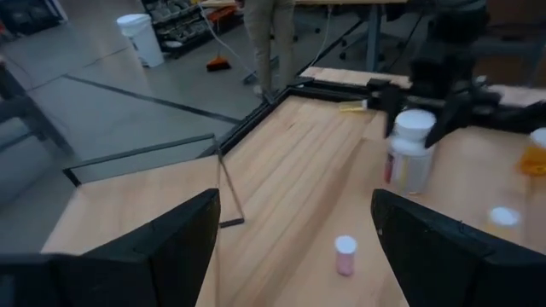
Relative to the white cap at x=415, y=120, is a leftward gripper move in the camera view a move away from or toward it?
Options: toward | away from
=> away from
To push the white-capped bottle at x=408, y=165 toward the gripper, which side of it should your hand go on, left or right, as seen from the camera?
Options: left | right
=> right
